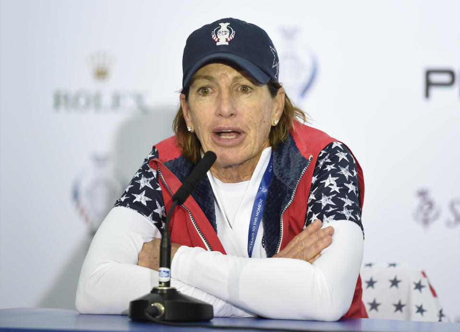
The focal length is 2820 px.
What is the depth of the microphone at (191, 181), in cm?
405.4
